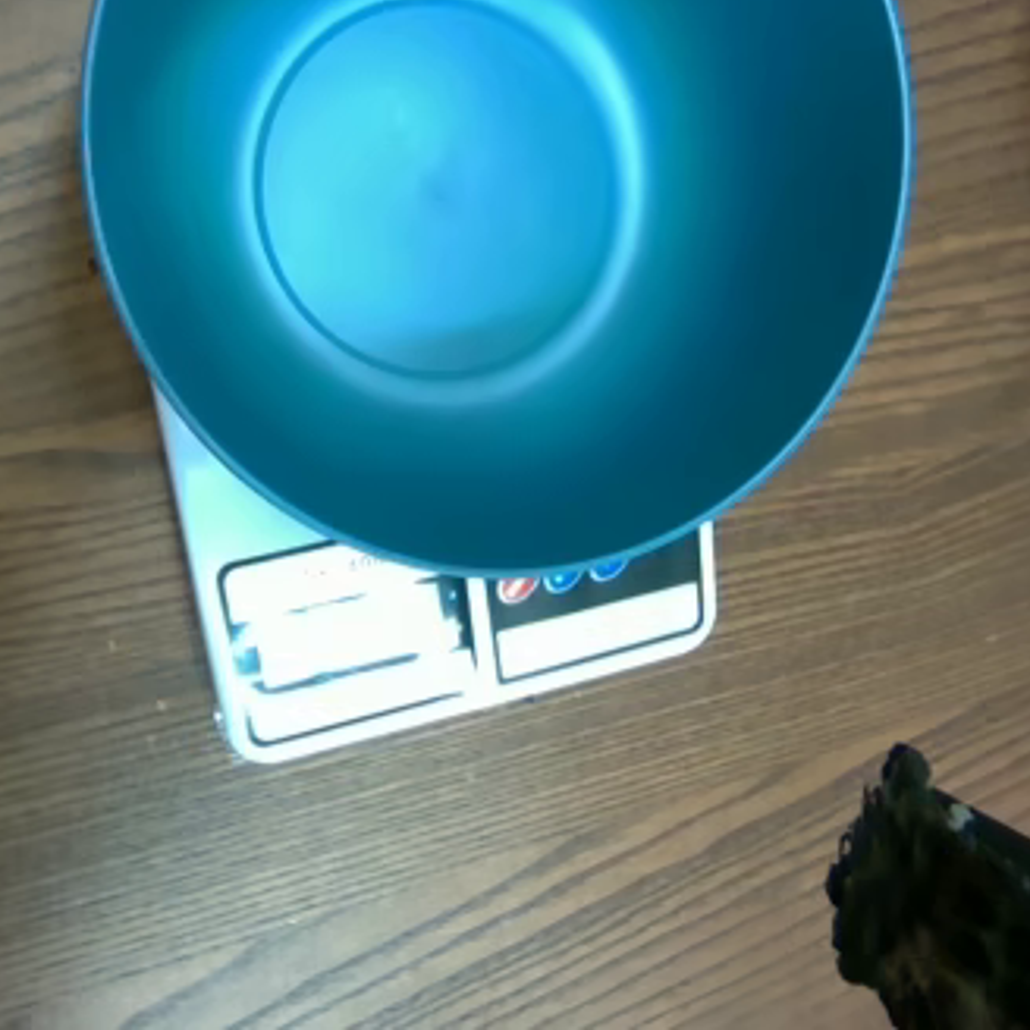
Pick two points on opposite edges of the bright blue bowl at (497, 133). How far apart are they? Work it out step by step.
Physical size ~ 16.1 cm
Edges: (98, 237), (899, 237)
Size in the image = 899 - 98 = 801 px
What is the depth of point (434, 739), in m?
0.313
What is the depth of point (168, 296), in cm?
20.4
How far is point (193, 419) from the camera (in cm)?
18.5
